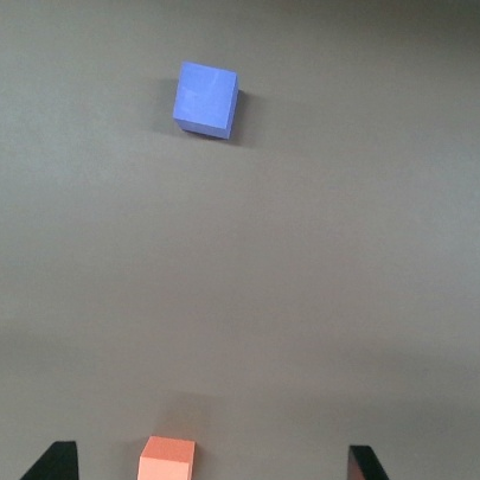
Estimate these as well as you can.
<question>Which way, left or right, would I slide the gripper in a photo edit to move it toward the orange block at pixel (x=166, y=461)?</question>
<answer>left</answer>
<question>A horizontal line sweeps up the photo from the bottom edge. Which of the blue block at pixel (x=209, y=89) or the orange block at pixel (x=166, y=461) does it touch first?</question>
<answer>the orange block</answer>
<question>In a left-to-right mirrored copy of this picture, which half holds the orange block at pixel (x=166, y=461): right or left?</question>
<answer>right</answer>
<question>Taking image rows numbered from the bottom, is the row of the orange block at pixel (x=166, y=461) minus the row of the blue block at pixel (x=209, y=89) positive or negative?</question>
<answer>negative</answer>
